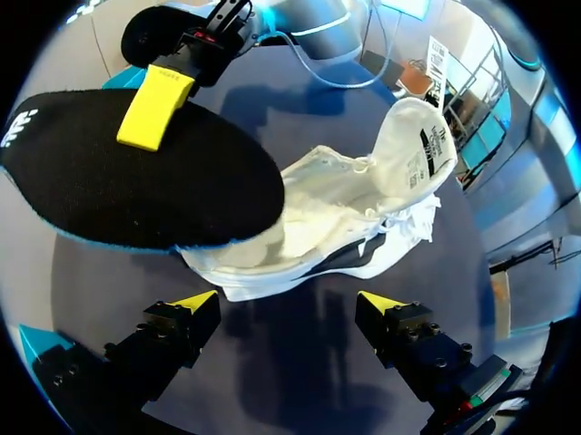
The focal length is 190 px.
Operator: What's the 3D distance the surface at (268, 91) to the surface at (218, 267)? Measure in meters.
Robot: 0.413 m.
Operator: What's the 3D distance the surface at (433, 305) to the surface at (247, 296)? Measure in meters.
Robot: 0.244 m.
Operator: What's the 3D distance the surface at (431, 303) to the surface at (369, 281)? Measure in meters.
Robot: 0.107 m.
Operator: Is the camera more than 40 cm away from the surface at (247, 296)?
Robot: No.
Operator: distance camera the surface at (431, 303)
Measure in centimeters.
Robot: 19.0 cm.
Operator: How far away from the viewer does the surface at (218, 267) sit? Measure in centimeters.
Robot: 12.1 cm.
